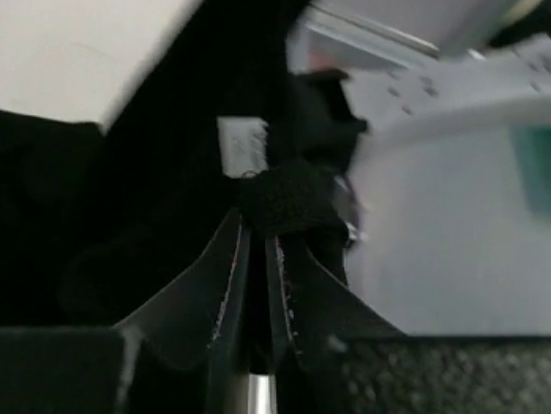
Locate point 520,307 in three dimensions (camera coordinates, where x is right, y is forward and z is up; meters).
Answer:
(0.255, 0.658, -0.103)

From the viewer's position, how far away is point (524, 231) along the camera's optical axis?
0.721 meters

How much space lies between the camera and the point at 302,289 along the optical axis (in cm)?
9.5

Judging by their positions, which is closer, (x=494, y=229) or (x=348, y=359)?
(x=348, y=359)

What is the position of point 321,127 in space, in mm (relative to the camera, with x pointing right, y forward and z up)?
(34, 453, 59)

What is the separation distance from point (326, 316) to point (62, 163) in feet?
1.469

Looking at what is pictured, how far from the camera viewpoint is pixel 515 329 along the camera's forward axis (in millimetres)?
639

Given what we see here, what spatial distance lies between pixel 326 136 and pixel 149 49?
0.814 ft

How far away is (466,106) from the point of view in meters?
0.476

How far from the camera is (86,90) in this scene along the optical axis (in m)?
0.549

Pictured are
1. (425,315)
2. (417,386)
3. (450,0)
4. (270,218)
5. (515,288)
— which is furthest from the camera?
(450,0)

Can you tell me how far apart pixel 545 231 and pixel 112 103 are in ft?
1.688

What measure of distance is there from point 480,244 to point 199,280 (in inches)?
24.59

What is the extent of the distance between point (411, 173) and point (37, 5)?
0.421 meters

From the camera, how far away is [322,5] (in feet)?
2.487

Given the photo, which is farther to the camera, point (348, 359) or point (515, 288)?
point (515, 288)

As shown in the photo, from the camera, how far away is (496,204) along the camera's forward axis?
0.721 metres

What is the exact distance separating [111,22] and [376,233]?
33.6 centimetres

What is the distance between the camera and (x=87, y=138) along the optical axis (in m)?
0.518

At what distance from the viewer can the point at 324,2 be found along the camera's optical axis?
29.73 inches

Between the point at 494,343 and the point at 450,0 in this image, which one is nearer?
the point at 494,343

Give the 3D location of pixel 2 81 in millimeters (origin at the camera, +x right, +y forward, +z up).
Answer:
(-233, 515, 107)

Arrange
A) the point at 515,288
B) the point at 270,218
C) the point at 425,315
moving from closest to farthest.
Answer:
the point at 270,218
the point at 425,315
the point at 515,288
